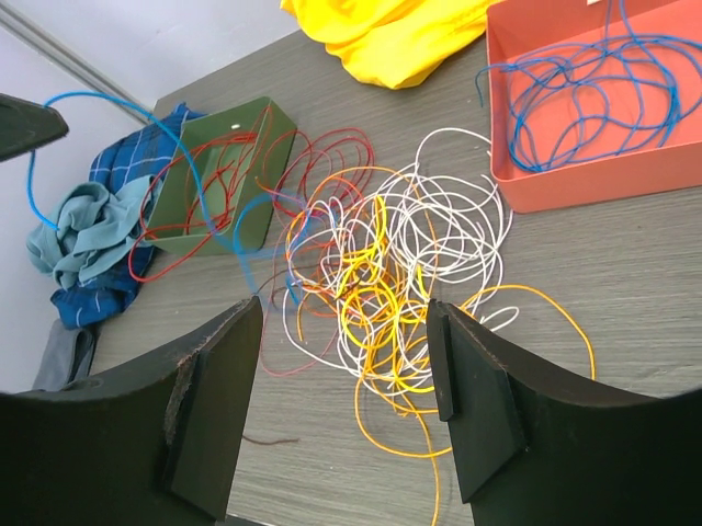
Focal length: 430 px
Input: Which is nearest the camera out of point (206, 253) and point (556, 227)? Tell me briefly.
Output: Should be point (556, 227).
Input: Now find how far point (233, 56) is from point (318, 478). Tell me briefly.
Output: Roughly 719 mm in a straight line.
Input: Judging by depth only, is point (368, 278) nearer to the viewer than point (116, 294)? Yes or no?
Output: yes
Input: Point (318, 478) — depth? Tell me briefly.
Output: The depth is 386 mm.
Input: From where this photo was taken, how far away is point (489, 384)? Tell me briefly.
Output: Somewhere near 90 mm.
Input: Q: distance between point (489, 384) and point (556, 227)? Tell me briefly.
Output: Around 310 mm.
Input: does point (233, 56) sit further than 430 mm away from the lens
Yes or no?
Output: yes
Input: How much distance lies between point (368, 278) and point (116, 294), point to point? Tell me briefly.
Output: Best guess: 434 mm.
